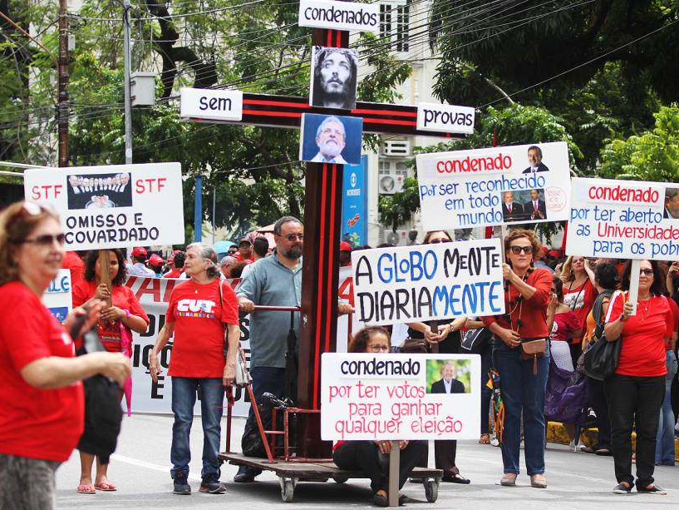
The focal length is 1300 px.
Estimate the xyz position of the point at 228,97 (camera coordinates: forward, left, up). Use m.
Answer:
(9.18, 0.79, 1.11)

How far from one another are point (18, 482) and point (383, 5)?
4441cm

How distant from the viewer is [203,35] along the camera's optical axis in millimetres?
39965

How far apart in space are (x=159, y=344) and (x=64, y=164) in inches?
915

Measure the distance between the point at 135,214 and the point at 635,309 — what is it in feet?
12.8

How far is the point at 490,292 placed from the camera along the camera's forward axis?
9.69 metres

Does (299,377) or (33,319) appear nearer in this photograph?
(33,319)

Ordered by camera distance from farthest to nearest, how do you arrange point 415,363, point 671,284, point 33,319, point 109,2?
point 109,2 → point 671,284 → point 415,363 → point 33,319

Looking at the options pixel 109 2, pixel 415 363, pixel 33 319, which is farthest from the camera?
pixel 109 2

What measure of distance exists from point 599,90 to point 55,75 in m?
16.6

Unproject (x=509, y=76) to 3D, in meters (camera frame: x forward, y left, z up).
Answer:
(22.27, -2.92, 3.05)

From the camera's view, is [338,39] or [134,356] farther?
[134,356]

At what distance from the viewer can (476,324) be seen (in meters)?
11.5

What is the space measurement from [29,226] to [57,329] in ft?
1.27

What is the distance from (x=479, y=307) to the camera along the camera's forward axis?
9712 mm

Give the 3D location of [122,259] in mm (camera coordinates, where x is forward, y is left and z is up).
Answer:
(9678, 1617, -31)

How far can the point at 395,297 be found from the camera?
9719mm

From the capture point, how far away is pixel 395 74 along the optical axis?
114ft

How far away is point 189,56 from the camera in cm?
4081

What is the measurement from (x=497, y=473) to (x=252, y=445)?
8.39 ft

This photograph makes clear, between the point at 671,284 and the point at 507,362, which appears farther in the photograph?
the point at 671,284

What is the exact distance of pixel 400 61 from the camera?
32.0 m

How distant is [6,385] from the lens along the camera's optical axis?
4639 mm
